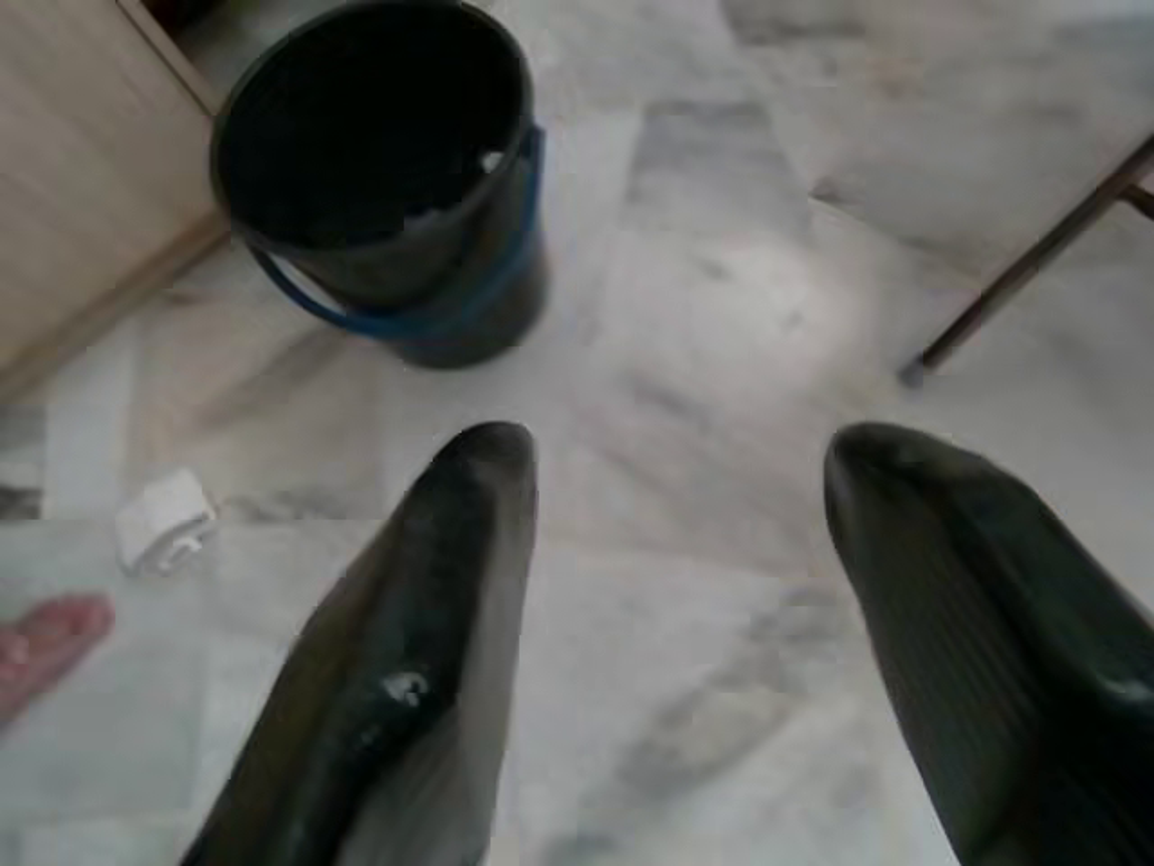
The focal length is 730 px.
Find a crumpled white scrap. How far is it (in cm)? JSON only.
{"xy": [168, 520], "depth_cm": 79.8}
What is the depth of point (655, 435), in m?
0.77
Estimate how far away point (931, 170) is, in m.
0.84
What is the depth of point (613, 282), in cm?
84.5
